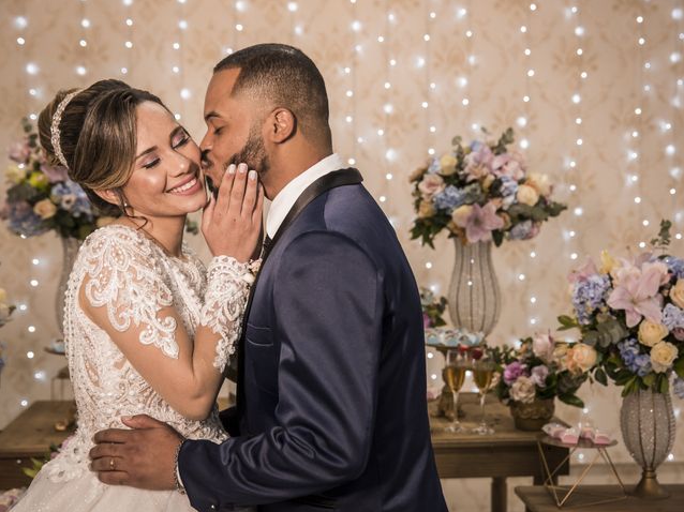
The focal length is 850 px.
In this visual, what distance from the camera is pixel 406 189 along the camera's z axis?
4.78 meters

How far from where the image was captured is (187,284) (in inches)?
79.9

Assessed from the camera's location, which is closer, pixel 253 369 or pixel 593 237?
pixel 253 369

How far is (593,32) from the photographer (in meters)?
4.88

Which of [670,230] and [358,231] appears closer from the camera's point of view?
[358,231]

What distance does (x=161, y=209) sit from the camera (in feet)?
6.54

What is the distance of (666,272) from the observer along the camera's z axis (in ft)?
8.60

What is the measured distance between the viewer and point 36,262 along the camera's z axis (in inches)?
179

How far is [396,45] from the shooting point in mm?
4723

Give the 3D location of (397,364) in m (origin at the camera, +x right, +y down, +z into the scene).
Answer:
(0.11, 0.21, 1.62)

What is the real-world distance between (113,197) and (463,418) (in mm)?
1851

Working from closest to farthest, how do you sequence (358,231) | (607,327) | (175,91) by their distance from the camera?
(358,231) → (607,327) → (175,91)

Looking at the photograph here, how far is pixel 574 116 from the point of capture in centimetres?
488

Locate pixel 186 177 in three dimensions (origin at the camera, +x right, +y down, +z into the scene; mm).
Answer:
(-362, -183, 1960)

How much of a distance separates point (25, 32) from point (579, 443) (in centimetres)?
353

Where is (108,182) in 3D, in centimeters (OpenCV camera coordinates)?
(-54, -17, 195)

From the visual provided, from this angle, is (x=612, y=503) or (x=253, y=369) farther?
(x=612, y=503)

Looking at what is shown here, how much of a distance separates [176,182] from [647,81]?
3770mm

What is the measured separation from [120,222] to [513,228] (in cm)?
188

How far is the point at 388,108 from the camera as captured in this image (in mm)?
4754

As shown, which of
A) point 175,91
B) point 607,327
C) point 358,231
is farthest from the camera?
point 175,91

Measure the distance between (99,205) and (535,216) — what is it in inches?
75.3

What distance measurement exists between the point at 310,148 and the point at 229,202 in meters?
0.22
